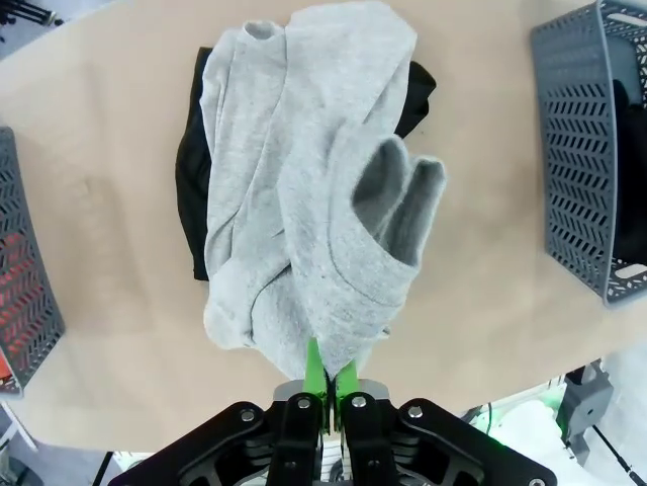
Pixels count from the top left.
The spot at (119, 79) appears at a camera distance of 30.5cm.
The picture puts the spot at (365, 418) at a depth of 9.3cm.
The Euclidean distance from the spot at (426, 112) to the spot at (56, 225) measures 41.7cm.
